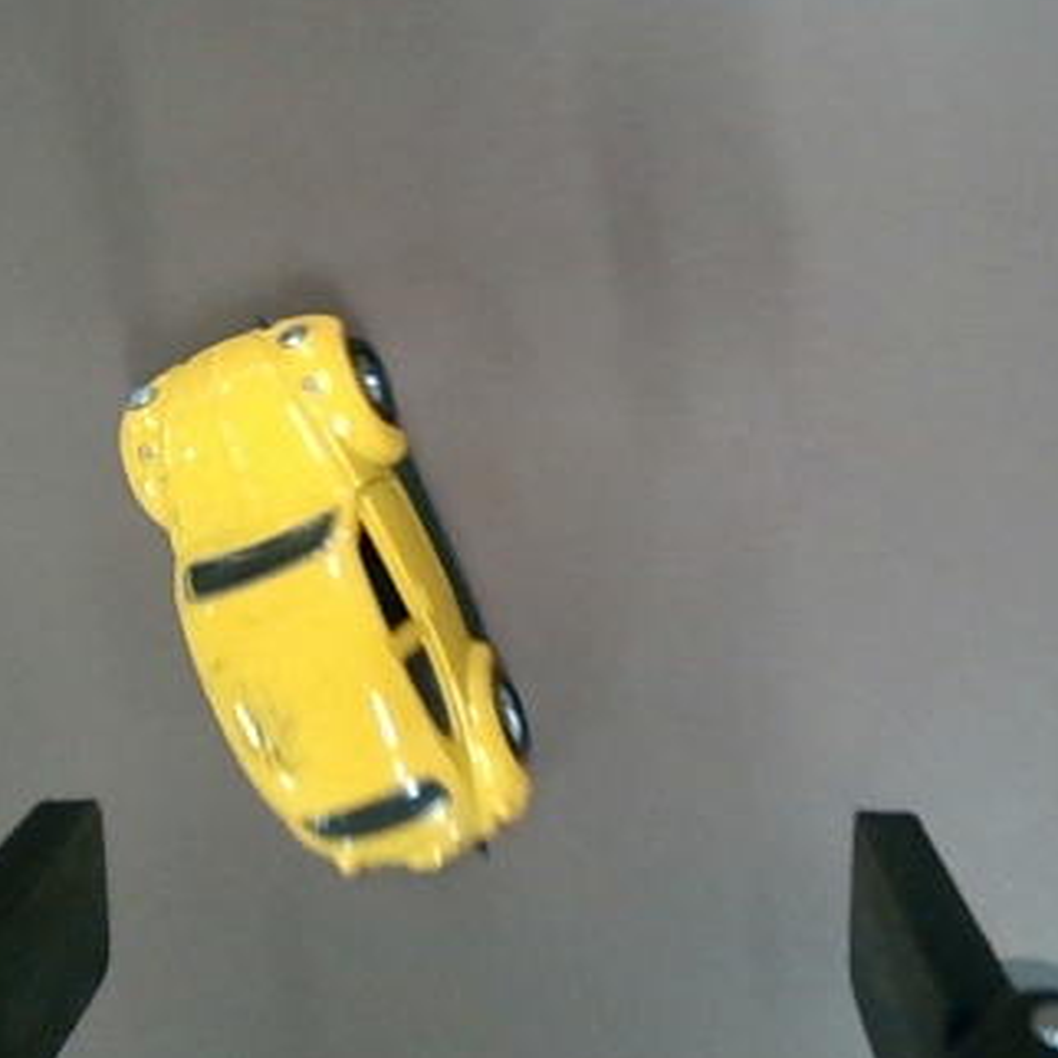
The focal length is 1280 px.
the yellow beetle car at [363, 698] longest dimension - 10.1 centimetres
the yellow beetle car at [363, 698] width (real) - 4.9 centimetres
